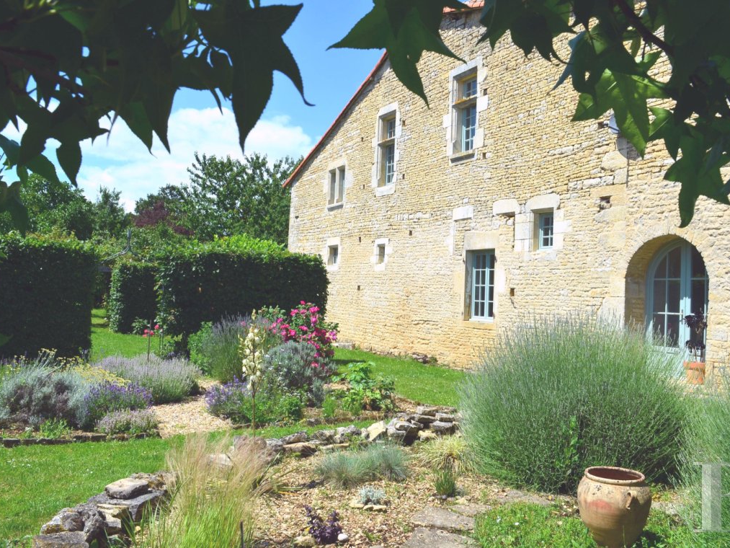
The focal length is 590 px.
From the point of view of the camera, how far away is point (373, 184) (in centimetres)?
1489

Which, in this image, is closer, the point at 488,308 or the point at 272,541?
the point at 272,541

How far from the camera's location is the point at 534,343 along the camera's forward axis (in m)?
5.14

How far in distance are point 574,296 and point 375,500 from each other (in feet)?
20.8

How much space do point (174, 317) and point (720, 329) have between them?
29.0 ft

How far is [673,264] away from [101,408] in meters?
7.87

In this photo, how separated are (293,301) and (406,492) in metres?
8.15

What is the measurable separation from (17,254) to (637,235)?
9795mm

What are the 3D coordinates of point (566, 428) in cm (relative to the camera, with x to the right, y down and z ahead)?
(153, 118, 448)

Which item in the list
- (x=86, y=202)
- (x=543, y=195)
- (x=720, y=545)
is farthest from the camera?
(x=86, y=202)

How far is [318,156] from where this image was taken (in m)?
17.8

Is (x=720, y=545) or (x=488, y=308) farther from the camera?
(x=488, y=308)

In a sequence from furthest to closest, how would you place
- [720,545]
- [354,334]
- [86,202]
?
[86,202], [354,334], [720,545]

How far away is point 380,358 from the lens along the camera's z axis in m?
13.3

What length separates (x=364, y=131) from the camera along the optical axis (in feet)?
50.7

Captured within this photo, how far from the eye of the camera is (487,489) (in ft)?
15.0

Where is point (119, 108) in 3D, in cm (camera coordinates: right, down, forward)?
(-24, -16, 59)

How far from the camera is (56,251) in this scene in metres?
10.2

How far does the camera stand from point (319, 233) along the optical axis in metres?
17.4

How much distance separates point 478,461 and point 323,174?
1336 centimetres

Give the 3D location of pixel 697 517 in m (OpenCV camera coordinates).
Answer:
(1.98, 1.45, 3.49)

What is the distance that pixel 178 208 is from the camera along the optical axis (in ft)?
123

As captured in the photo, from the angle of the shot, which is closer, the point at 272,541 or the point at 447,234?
the point at 272,541
